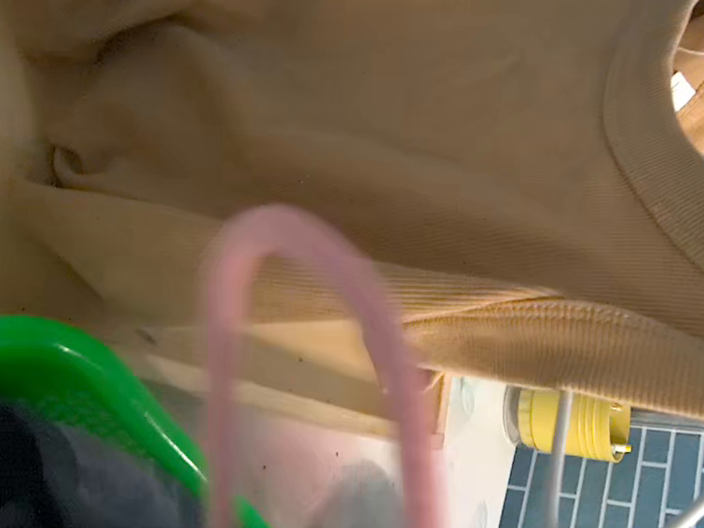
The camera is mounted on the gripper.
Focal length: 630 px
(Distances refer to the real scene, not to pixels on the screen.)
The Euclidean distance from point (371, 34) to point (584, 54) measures 12.2 centimetres.
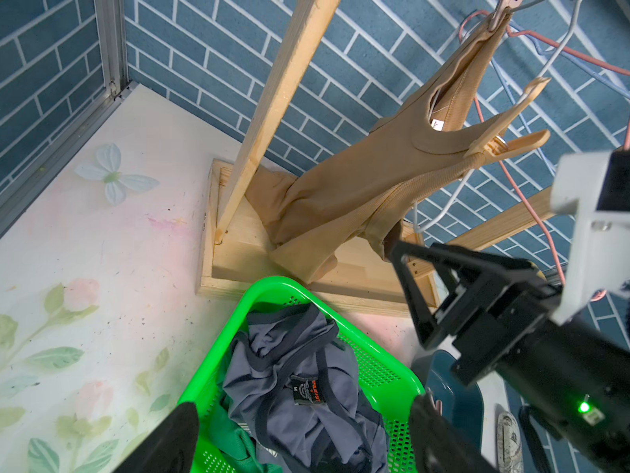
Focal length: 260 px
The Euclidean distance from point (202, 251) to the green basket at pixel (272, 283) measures 12.7 centimetres.
